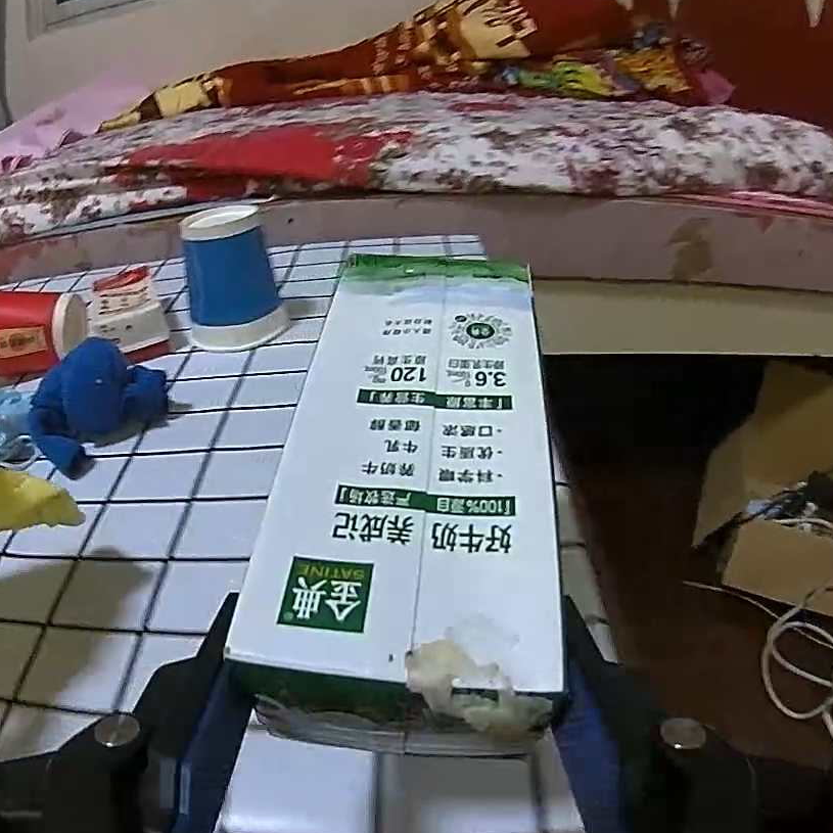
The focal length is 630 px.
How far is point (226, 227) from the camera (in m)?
0.361
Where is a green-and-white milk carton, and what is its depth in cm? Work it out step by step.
Position in the image: (419, 488)
Edge pixels: (269, 498), (554, 509)
Apparent size = √((554 − 269)² + (509 − 498)²) = 285 px
Actual size ≈ 5.0 cm
Depth = focal length × actual size ÷ apparent size = 630 × 5.0 ÷ 285 = 11.1 cm
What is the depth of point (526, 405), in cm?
12.7
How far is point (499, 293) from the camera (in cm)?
15.4
